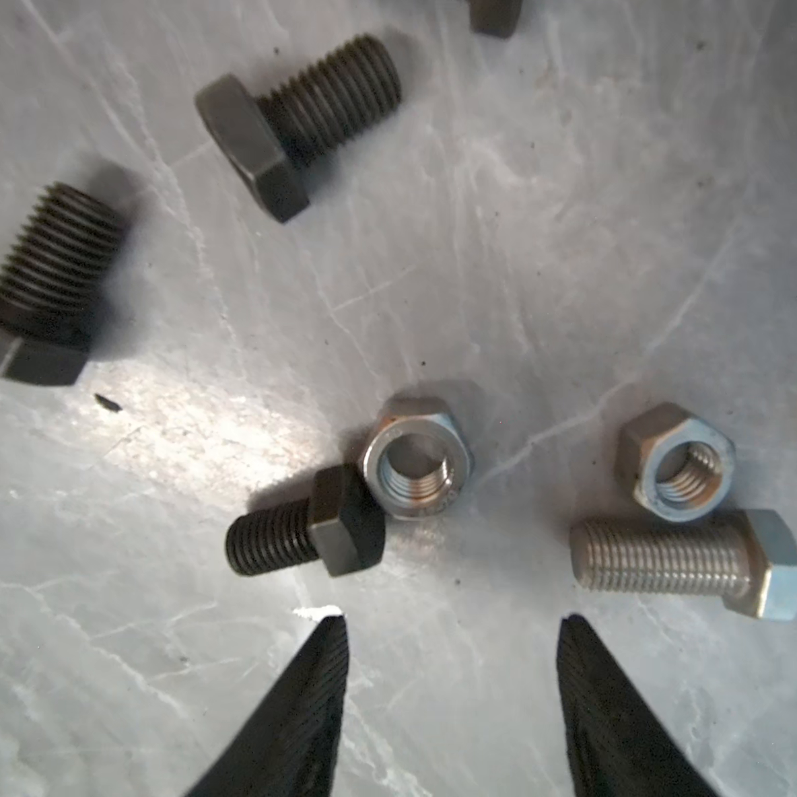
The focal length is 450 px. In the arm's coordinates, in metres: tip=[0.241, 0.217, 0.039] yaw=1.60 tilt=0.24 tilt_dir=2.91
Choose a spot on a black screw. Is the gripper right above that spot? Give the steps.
Black screw: pixel (16, 330)
Going straight down, the gripper lands at: (441, 556)
Offset right in the image ≈ -0.077 m
Offset up in the image ≈ 0.060 m
Image right, in the arm's axes = (cos(yaw), sin(yaw)) = (cos(1.60), sin(1.60)) = (-0.029, 1.000)
Image up, in the arm's axes = (-sin(yaw), cos(yaw)) = (-1.000, -0.029)
Move = offset right × image right + offset up × image up = -0.077 × (-0.029, 1.000) + 0.060 × (-1.000, -0.029) = (-0.058, -0.079) m
Goal = tip + move = (0.241, 0.217) + (-0.058, -0.079) = (0.183, 0.138) m
Length of the move = √((-0.058)² + (-0.079)²) = 0.098 m
Lined up (within 0.02 m)? 0.098 ≥ 0.02, so no
